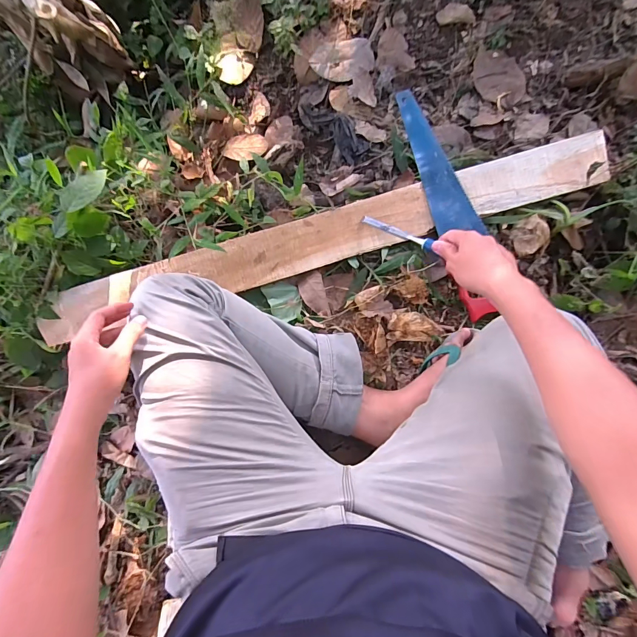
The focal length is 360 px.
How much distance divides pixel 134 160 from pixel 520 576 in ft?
2.858

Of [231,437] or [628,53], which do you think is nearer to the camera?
[231,437]

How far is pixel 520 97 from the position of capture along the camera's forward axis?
2.156 ft

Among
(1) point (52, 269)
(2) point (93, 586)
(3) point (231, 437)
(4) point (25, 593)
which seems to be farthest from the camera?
(1) point (52, 269)

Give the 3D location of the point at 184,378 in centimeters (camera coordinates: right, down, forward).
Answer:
(-17.3, 7.7, 46.5)

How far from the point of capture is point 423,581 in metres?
0.297

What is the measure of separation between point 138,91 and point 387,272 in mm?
685

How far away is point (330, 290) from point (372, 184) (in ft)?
0.672

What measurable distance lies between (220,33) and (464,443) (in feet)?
2.852

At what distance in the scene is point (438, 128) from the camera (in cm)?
64.3

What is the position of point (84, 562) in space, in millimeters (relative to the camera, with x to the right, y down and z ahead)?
(-222, 232, 343)

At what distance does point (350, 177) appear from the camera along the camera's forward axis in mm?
654

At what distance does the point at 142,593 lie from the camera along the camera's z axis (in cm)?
57.8

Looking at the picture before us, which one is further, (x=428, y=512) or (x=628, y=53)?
(x=628, y=53)

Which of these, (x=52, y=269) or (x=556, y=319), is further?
(x=52, y=269)

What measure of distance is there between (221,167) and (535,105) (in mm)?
594

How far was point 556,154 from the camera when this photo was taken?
24.57 inches

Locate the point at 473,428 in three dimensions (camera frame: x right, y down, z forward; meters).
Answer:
(0.188, 0.134, 0.437)

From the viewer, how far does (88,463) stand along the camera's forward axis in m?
0.385

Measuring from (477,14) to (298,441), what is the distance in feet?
2.707

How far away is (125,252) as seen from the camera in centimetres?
66.1

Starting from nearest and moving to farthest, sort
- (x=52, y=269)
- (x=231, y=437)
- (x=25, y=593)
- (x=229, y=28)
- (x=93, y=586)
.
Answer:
(x=25, y=593) < (x=93, y=586) < (x=231, y=437) < (x=52, y=269) < (x=229, y=28)

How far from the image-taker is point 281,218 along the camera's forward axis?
656 mm
